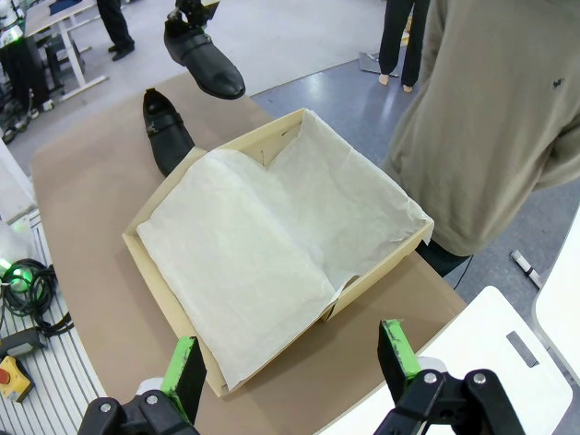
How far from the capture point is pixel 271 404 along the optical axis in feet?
1.458

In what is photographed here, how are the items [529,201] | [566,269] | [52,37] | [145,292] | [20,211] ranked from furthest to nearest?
[52,37], [529,201], [20,211], [566,269], [145,292]

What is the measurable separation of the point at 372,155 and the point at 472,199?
151.9cm

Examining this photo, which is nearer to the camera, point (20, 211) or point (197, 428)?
point (197, 428)

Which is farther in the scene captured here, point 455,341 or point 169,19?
point 169,19

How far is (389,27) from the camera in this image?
2.098 metres

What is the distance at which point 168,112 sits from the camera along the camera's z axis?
0.655 metres

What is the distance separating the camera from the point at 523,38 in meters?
0.339

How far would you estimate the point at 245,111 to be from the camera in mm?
806

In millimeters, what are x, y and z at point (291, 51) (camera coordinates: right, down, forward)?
(14, -1482, 2720)

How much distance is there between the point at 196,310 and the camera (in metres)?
0.506

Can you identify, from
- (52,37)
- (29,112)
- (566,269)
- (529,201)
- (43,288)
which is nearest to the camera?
(566,269)

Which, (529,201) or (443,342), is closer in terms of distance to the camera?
(443,342)

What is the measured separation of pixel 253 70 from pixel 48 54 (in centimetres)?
186.6

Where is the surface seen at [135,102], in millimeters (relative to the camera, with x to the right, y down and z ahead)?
(-434, -323, 828)

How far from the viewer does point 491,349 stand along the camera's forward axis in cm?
40.0

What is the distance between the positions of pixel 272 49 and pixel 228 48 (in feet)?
1.309

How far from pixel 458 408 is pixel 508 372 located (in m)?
0.437

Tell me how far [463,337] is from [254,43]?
302.0 cm

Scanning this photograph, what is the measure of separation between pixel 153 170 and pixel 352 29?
10.556ft

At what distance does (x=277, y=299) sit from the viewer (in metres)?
0.447

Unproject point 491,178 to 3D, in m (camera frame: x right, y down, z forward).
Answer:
(0.355, -0.071, 0.511)

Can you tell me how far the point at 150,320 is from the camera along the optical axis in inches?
20.00
